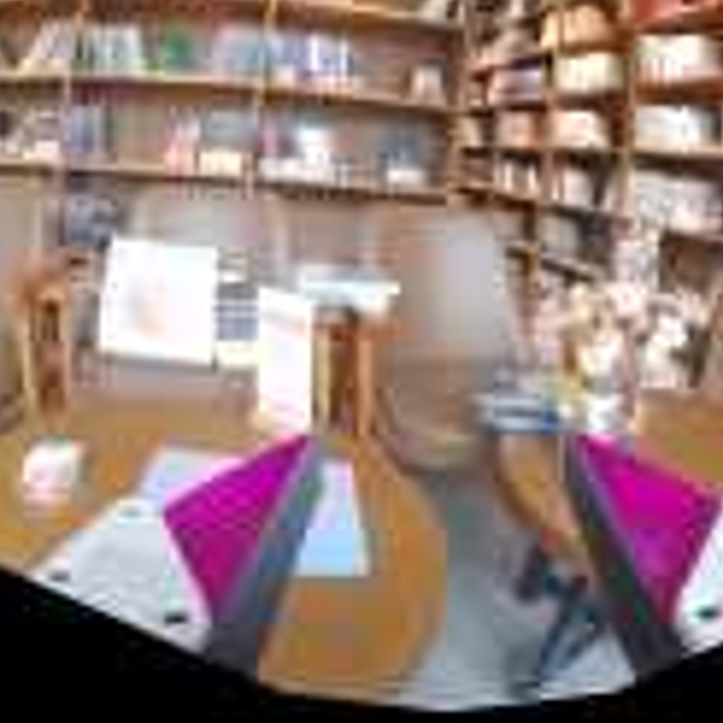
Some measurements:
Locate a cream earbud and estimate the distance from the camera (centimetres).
no cream earbud in view
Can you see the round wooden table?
yes
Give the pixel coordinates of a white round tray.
not in view
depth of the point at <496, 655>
97 centimeters
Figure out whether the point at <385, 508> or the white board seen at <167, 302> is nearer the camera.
the point at <385, 508>
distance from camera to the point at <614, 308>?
55 centimeters
